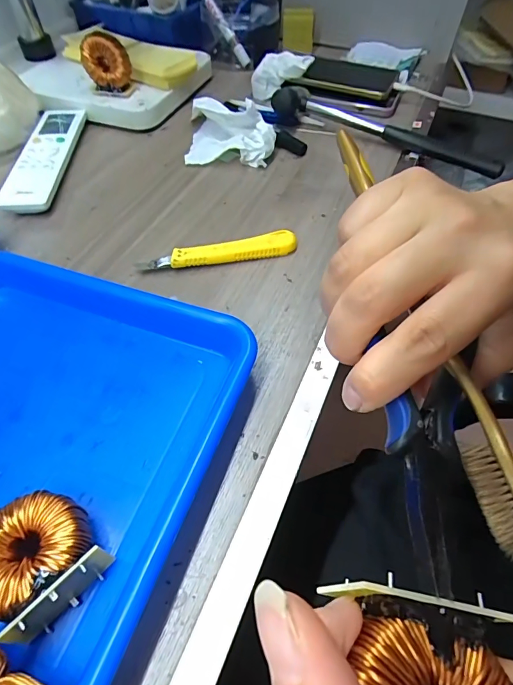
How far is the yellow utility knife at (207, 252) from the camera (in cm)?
34.5
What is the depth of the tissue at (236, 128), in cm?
45.0
